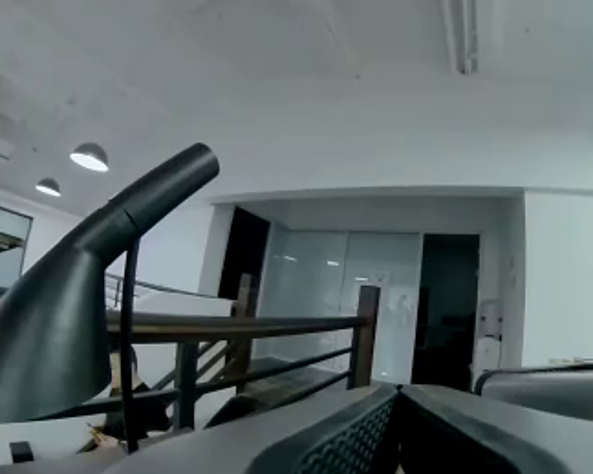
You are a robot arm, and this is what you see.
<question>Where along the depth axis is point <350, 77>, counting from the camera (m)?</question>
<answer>Roughly 2.803m.</answer>
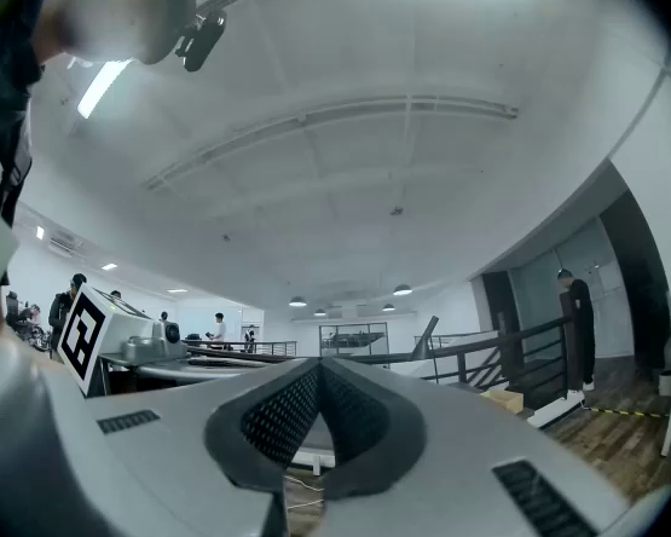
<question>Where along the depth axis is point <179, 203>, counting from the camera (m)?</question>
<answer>Roughly 2.564m.</answer>
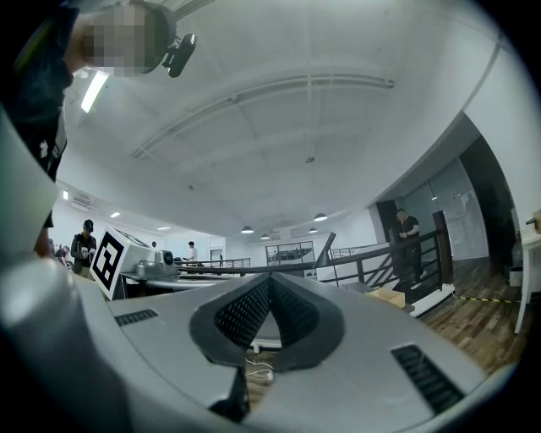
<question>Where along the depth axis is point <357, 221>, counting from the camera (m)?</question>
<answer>Roughly 4.147m.</answer>
